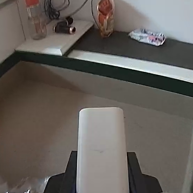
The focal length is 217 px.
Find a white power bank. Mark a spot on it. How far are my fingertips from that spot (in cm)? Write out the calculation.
Where the fingertips would meet: pixel (103, 164), depth: about 12.9 cm
White power bank: pixel (101, 155), depth: about 9.3 cm
Ahead = object depth - fingertip depth = 9.3 - 12.9 = -3.6 cm
Right of the fingertips: about -0.1 cm
Down from the fingertips: about -1.4 cm
Distance = sqrt(ahead^2 + right^2 + down^2) = sqrt((-3.6)^2 + (-0.1)^2 + (-1.4)^2) = 3.9 cm
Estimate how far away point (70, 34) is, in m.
1.11
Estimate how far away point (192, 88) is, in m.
0.24
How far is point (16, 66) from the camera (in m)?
0.32
